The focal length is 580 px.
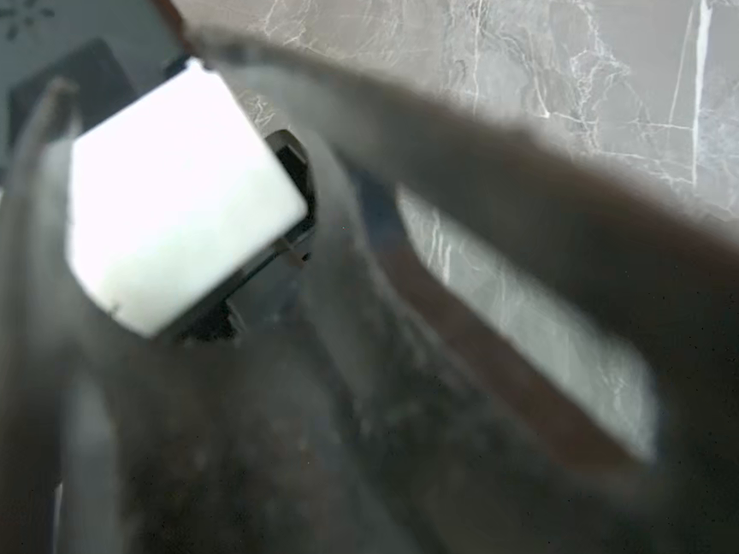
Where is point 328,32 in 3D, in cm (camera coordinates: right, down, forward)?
(-2.5, -14.0, 33.8)

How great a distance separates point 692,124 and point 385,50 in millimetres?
158

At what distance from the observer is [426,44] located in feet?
1.085

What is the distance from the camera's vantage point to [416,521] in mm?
96

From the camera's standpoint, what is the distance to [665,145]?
0.295 m

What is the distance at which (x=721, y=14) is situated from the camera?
13.14 inches

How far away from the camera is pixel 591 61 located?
0.321 m

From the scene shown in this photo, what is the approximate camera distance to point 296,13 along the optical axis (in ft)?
1.139

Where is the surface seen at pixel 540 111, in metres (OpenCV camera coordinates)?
(0.087, -0.082, 0.306)

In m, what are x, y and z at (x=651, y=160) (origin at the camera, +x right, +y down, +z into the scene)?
(0.131, -0.054, 0.291)

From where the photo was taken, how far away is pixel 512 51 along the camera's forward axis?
1.069 ft

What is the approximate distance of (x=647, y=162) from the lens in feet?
0.954

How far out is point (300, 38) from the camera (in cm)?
33.6

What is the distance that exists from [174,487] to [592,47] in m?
0.324
